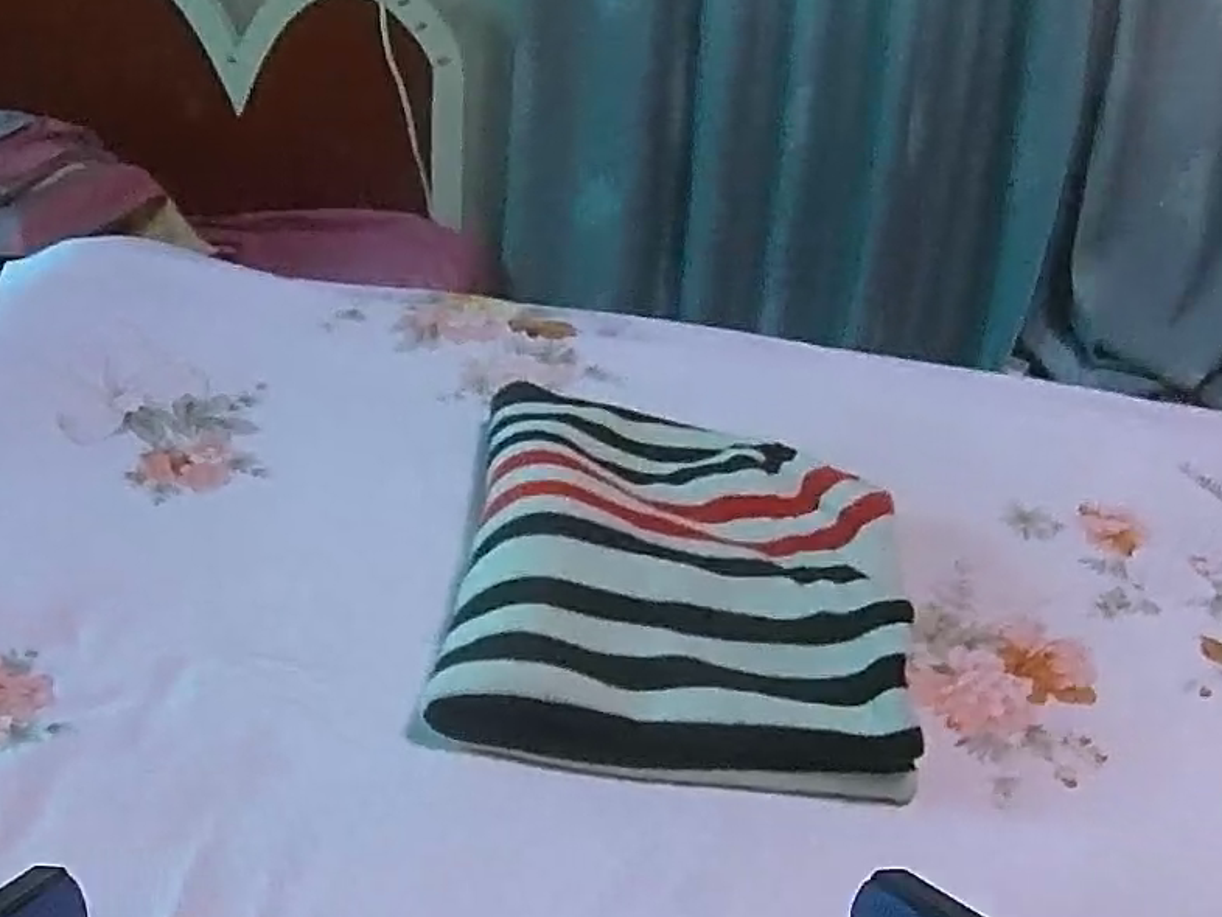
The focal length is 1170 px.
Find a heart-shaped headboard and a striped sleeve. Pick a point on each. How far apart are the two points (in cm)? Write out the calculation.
Heart-shaped headboard: pixel (80, 19), depth: about 182.0 cm
Striped sleeve: pixel (675, 600), depth: about 52.6 cm
Offset across the image: about 131.3 cm
Depth offset = 182.0 - 52.6 = 129.4 cm
Straight-line distance = sqrt(offset across the image^2 + depth offset^2) = sqrt(131.3^2 + 129.4^2) = 184.3 cm
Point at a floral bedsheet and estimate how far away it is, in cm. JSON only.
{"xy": [104, 600], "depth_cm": 52.7}
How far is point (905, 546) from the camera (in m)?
0.60
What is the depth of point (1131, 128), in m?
1.53
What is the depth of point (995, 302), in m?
1.78
